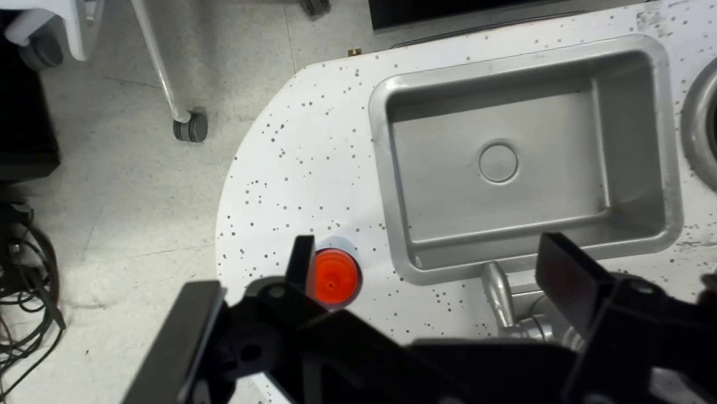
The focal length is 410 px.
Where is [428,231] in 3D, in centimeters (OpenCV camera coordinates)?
(7.2, 3.0, 42.3)

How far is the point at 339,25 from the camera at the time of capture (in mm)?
870

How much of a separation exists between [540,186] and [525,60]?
0.14 metres

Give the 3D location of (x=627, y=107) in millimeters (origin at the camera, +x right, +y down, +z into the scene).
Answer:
(243, -86, 372)

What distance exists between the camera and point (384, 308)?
1.207 feet

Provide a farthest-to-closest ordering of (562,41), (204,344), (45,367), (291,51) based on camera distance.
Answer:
(45,367), (291,51), (562,41), (204,344)

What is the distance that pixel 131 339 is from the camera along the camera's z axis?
3.123 ft

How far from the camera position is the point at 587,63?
351 mm

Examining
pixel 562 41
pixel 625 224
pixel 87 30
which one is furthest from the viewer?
pixel 87 30

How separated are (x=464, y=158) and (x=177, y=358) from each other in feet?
1.21

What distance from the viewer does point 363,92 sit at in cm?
34.7

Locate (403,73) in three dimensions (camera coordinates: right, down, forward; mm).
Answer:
(38, -108, 344)

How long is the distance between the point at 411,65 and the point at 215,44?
67.7 centimetres

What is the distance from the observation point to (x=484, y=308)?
366mm

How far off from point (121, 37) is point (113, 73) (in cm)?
7.8

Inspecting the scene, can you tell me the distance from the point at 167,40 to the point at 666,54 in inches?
34.78

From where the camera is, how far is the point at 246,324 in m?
0.11

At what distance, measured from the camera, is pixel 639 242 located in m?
0.36

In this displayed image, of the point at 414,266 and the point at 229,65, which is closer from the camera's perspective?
the point at 414,266

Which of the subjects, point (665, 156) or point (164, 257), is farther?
point (164, 257)

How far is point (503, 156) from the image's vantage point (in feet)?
1.36

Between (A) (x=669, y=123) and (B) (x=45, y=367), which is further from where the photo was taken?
(B) (x=45, y=367)
